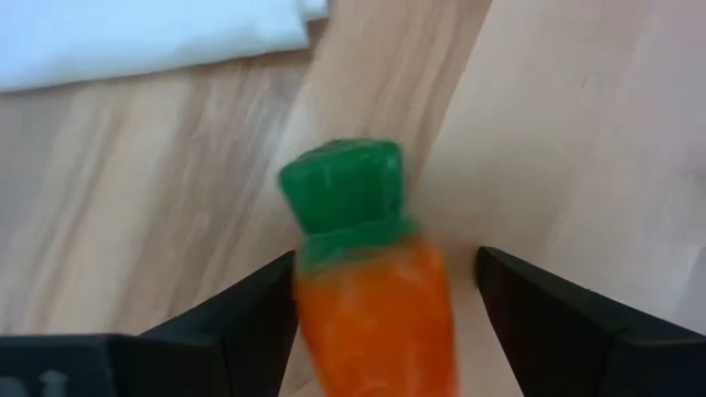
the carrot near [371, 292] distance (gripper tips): 3 centimetres
